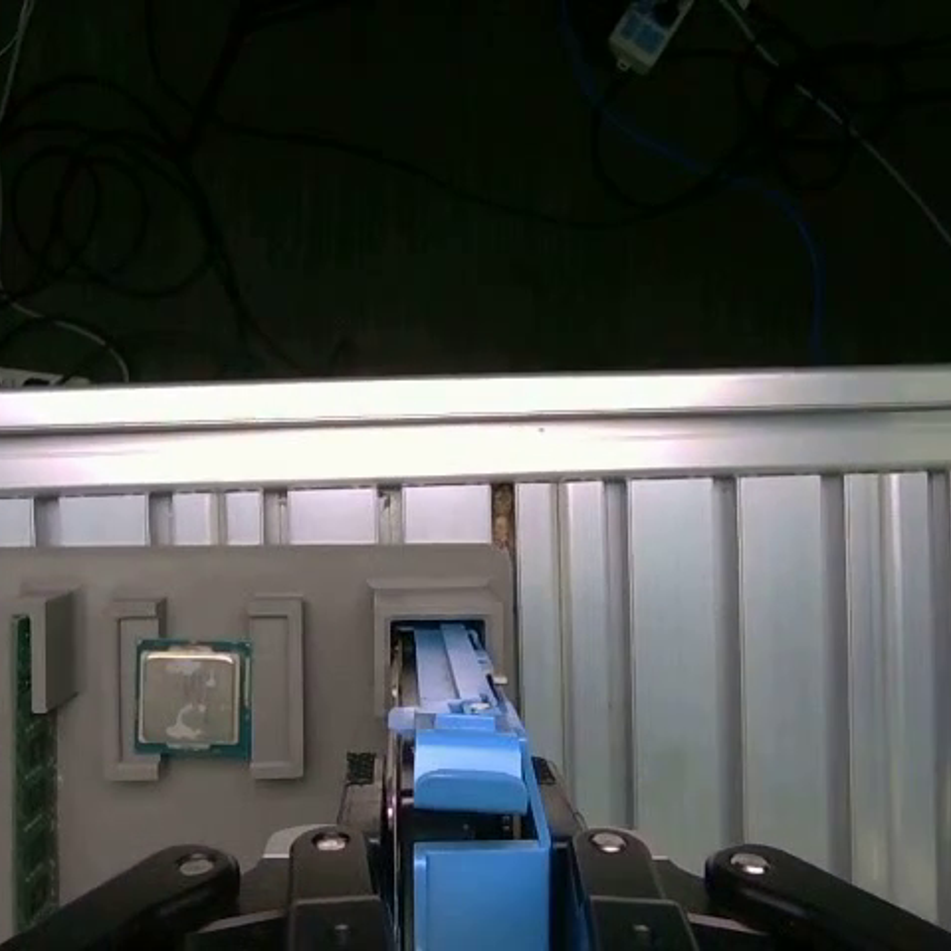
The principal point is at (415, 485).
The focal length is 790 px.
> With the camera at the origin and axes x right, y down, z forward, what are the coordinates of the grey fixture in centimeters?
(-3.3, 3.1, 26.8)
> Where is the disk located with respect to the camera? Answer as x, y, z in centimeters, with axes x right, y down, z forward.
(0.8, 4.5, 12.7)
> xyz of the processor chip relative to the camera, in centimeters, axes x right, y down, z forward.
(-7.2, 7.0, 25.4)
